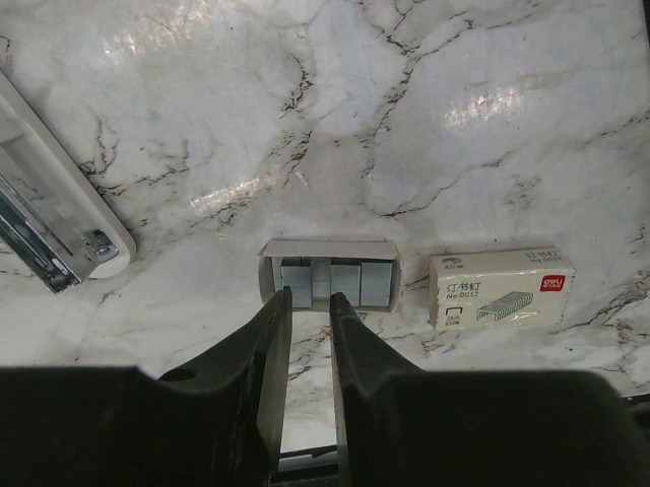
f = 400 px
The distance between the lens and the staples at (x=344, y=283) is 16.7 cm.
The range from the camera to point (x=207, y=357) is 8.4 cm.
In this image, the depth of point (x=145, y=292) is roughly 18.9 cm.
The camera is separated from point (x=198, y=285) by 18.6 cm.
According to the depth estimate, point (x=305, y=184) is 15.7 cm from the camera.
